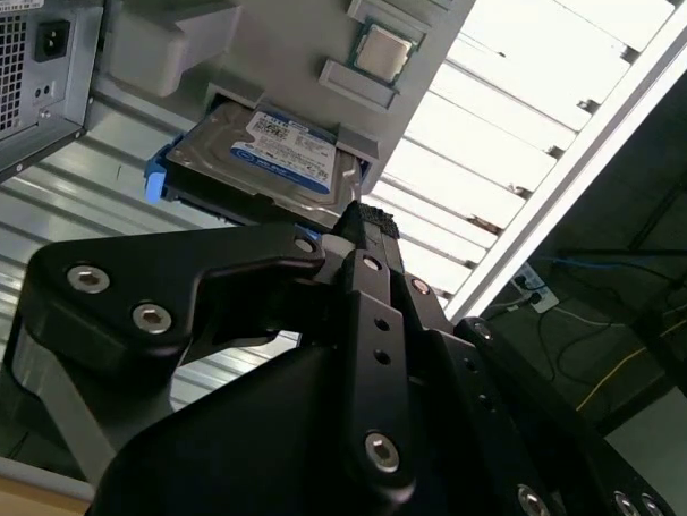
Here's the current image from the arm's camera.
Estimate how far the surface at (247, 180) lies from the surface at (60, 425) in the physical scene.
Answer: 17cm
What's the depth of the surface at (19, 111) in this frame?
Answer: 29cm
I want to know how far the surface at (60, 425) is from the camera.
Answer: 7cm
From the camera's point of view, is the surface at (28, 375) or the surface at (70, 132) farther away?
Answer: the surface at (70, 132)
What's the camera depth reading for the surface at (362, 13)?
Answer: 29cm
Camera-to-surface at (629, 318) range?
Answer: 145cm
Find the distance between the surface at (247, 180) and the camera.
Answer: 22cm
Q: distance between the surface at (629, 318) and the surface at (19, 111)?
Answer: 165cm
